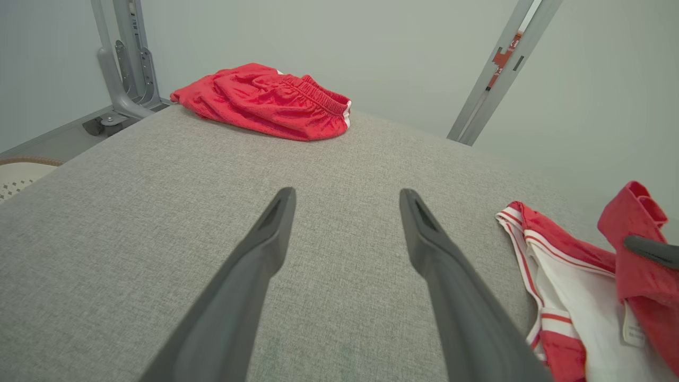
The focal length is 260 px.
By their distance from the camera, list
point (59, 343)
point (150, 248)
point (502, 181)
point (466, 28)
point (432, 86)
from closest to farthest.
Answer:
point (59, 343) < point (150, 248) < point (502, 181) < point (466, 28) < point (432, 86)

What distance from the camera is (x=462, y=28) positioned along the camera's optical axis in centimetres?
59.8

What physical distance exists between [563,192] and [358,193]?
0.34 metres

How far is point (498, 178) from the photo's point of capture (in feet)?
1.20

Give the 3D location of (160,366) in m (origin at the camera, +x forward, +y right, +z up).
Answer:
(0.049, -0.035, -0.036)

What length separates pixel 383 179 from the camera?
299 mm

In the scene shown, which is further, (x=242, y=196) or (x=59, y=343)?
(x=242, y=196)

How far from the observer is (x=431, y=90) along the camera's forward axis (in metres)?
0.69

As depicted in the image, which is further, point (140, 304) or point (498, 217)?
point (498, 217)

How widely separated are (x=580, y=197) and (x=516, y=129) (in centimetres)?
36.7

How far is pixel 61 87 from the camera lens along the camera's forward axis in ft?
2.00

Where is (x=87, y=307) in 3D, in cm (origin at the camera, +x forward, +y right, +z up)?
(15.5, -16.0, -7.9)

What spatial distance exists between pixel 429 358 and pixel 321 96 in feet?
0.94

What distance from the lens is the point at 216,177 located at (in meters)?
0.25

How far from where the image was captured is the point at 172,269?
7.17 inches

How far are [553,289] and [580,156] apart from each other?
70.9 centimetres

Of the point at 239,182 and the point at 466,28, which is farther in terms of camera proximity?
the point at 466,28

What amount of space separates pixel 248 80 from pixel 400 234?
12.98 inches

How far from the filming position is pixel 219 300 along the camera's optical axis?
6.1 centimetres

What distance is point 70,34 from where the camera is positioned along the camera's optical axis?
589mm

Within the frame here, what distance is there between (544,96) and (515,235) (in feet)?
1.85

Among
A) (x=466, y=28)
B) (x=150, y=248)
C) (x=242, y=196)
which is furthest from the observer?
(x=466, y=28)

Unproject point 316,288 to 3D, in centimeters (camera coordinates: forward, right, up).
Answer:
(19.1, -1.7, -7.8)
